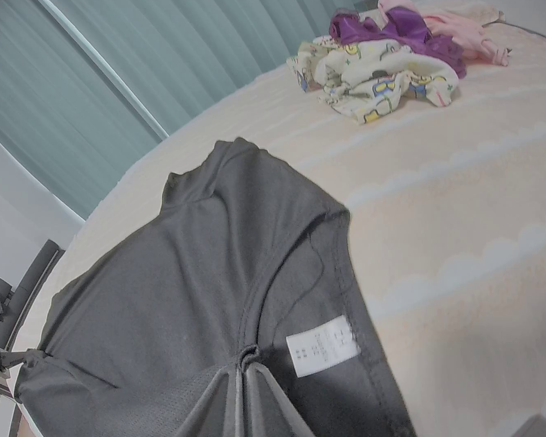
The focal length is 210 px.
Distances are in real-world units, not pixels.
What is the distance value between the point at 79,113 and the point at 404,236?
2168 millimetres

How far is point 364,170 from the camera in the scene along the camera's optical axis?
0.562 feet

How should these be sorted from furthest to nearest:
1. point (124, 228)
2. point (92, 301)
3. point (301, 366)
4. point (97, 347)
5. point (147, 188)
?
1. point (147, 188)
2. point (124, 228)
3. point (92, 301)
4. point (97, 347)
5. point (301, 366)

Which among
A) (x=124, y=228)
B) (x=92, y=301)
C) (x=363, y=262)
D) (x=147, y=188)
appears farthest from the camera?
(x=147, y=188)

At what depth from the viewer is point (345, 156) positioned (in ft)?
0.644

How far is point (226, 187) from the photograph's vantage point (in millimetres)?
220

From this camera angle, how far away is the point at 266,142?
0.304m

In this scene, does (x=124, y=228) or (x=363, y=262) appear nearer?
(x=363, y=262)

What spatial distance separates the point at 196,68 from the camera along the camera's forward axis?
125.8cm

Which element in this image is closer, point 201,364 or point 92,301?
point 201,364

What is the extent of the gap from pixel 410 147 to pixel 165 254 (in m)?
0.259

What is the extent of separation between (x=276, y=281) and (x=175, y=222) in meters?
0.175

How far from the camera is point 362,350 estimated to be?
0.084m

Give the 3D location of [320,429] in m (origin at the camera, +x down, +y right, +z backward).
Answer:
(0.086, 0.024, -0.062)

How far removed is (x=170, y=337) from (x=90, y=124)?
2.061 metres

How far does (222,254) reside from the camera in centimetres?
16.8

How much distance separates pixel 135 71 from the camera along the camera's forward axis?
118.3 cm

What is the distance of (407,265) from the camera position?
0.342 feet

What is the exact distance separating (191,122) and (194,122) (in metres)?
0.126

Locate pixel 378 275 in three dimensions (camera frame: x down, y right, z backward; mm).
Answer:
(29, 58, -108)

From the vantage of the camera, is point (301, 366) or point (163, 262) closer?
point (301, 366)

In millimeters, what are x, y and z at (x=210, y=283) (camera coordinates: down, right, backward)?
(49, -47, -152)

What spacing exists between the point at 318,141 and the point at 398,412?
0.784 feet
